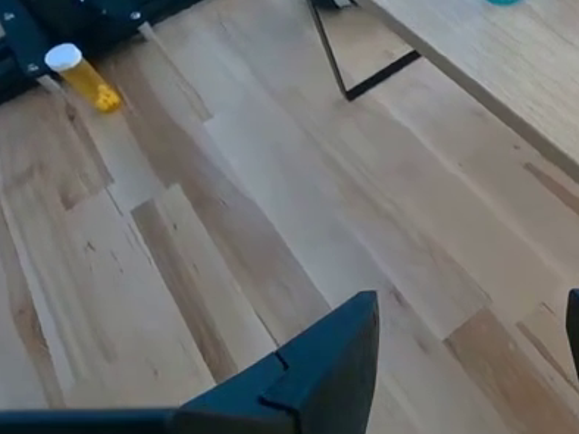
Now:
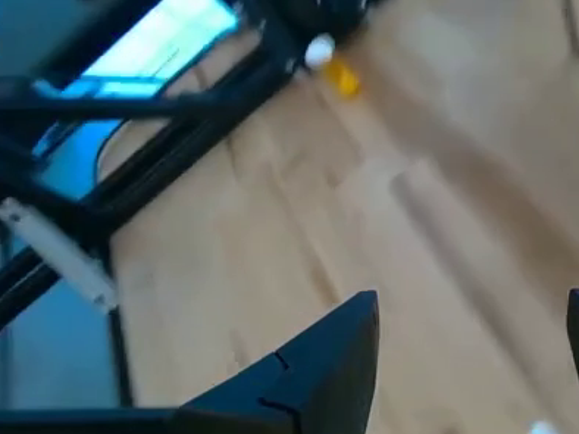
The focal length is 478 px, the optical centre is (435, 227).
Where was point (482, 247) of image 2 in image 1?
[223, 285]
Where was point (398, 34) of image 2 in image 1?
[174, 54]
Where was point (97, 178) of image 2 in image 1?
out of view
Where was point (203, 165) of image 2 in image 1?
out of view
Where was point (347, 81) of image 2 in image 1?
[104, 96]
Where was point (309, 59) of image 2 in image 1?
[51, 67]
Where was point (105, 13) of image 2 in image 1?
out of view
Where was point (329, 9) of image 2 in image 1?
[94, 14]
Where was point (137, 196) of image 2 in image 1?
out of view
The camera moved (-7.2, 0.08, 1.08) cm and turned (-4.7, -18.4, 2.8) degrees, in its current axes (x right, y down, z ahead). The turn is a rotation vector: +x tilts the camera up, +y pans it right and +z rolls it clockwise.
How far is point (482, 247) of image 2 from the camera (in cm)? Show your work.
Match in image 1: (223, 285)
Lens distortion: small
Without the rotation = (223, 285) rotated by (4.7, 18.4, -2.8) degrees = (391, 248)
Disparity in x = 391 - 482 = -91 px
Pixels from centre = 391 - 435 = -44 px
Depth = (focal length * move right - pixels from centre * move ahead) / disparity = (478 * (-7.2) - (-44) * 1.08) / (-91) = (-3441.6 - (-47.52)) / (-91) = -3394.08 / (-91) = 37.3 cm
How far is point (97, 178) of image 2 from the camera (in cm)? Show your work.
Match in image 1: out of view, so can't triangulate
Depth by eye: about 62.3 cm
